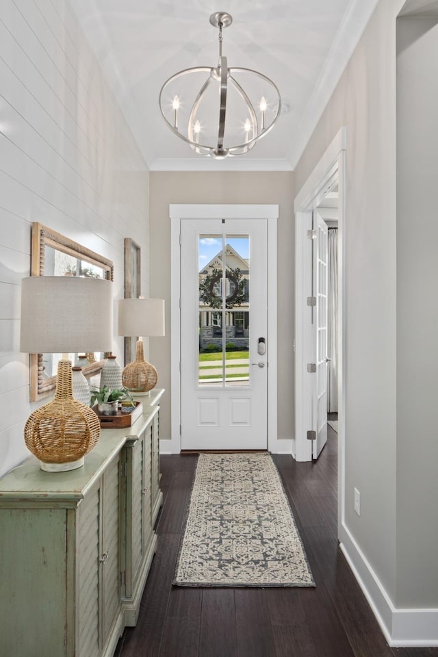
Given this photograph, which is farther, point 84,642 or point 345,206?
point 345,206

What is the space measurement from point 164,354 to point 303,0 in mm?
2939

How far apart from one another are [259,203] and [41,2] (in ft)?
8.92

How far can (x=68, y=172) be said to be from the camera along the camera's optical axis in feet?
6.34

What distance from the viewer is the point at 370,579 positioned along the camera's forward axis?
77.9 inches

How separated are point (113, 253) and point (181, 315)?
143cm

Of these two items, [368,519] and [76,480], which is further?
[368,519]

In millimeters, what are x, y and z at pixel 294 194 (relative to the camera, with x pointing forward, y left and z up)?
(4109, -737, 1311)

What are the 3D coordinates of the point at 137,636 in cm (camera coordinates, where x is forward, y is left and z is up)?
(176, 34, -129)

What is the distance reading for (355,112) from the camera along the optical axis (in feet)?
7.39

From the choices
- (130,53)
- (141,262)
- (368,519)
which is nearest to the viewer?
(368,519)

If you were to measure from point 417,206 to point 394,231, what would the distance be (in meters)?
0.13

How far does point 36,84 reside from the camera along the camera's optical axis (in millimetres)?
1597

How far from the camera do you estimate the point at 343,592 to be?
80.7 inches

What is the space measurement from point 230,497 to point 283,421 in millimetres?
1249

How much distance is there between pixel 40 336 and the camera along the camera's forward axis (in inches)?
49.7

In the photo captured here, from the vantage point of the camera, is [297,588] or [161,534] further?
[161,534]

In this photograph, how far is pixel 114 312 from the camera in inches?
106

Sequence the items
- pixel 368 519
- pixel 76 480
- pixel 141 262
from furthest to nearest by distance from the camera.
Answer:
1. pixel 141 262
2. pixel 368 519
3. pixel 76 480

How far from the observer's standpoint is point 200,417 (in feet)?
13.6

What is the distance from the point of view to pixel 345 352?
2398 mm

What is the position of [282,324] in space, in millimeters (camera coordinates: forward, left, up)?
(4141, -628, 44)

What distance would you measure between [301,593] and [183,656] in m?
0.67
